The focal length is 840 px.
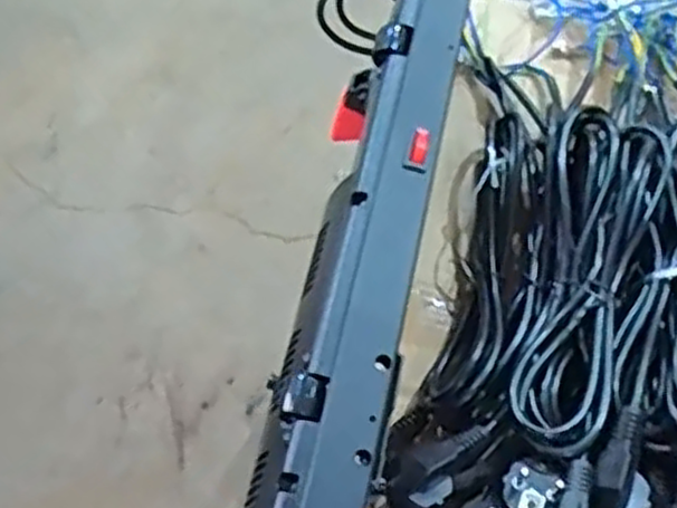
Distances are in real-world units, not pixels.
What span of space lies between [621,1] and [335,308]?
1.289ft

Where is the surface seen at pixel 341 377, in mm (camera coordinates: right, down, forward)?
(1, 61, 405)

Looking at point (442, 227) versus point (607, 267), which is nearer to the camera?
point (607, 267)

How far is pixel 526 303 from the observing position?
0.522 meters

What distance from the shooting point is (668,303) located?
51.0cm

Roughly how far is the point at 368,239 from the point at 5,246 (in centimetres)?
120.6

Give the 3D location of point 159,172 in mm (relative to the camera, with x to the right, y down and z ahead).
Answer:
(-358, -161, 1692)

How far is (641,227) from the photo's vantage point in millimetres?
529

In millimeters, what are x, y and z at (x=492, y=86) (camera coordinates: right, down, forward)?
(116, -126, 644)

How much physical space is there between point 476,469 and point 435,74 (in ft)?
0.762

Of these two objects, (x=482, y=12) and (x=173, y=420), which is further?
(x=173, y=420)

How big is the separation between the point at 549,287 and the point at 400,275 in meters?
0.128

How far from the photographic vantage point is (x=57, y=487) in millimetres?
1421

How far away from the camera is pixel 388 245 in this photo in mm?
443

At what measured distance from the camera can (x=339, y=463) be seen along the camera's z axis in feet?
1.267

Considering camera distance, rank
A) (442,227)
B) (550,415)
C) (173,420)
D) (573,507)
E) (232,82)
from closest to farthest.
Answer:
1. (573,507)
2. (550,415)
3. (442,227)
4. (173,420)
5. (232,82)

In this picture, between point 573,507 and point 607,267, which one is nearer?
point 573,507

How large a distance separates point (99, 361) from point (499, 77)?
109.0cm

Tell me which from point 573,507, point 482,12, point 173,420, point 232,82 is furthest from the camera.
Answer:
point 232,82

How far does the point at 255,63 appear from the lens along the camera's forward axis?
67.98 inches

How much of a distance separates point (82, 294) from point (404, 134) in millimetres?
1178

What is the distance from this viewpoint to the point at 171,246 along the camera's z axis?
1591 mm

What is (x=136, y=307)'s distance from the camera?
1.543 m
